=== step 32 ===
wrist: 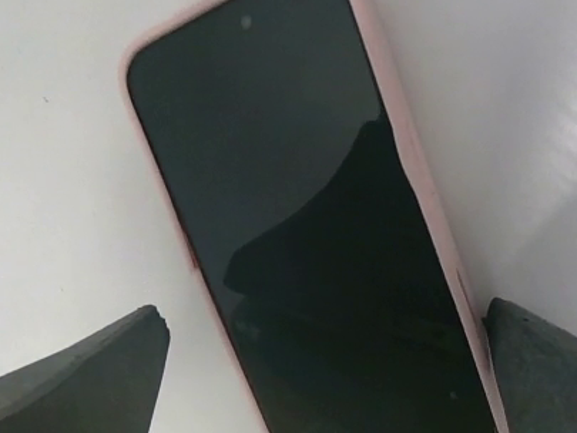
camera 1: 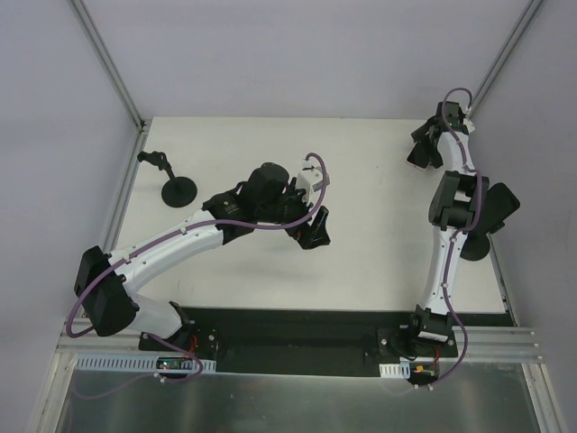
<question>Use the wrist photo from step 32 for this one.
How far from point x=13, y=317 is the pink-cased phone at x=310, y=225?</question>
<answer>13.7 cm</answer>
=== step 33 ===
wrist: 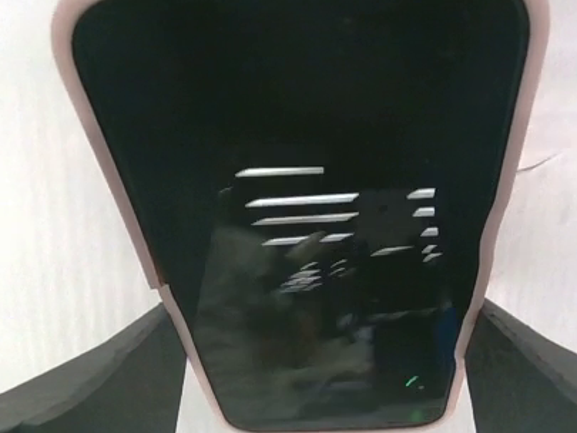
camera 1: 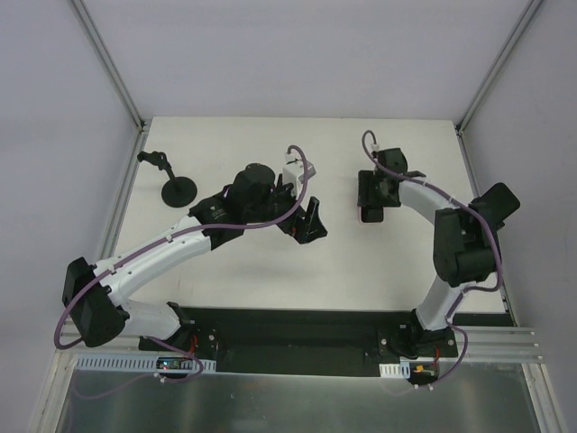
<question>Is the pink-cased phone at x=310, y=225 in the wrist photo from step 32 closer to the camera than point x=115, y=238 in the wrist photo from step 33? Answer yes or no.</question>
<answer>yes</answer>
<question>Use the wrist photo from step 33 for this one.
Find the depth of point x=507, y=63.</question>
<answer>8.4 cm</answer>
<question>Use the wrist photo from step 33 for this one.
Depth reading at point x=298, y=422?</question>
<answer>15.2 cm</answer>
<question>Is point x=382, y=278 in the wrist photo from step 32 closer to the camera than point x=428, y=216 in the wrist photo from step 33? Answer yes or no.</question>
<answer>no</answer>
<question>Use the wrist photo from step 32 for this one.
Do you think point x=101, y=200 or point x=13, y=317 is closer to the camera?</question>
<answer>point x=101, y=200</answer>
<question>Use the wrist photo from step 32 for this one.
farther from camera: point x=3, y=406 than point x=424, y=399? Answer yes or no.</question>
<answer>no</answer>
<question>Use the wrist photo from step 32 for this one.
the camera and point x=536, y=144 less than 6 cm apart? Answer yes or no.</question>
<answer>no</answer>
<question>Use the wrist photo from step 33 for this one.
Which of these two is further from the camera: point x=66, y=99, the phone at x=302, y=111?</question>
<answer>point x=66, y=99</answer>
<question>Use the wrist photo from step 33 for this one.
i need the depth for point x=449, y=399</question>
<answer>14.5 cm</answer>
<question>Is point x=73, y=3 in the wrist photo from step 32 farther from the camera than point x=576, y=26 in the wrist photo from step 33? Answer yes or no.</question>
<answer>yes</answer>
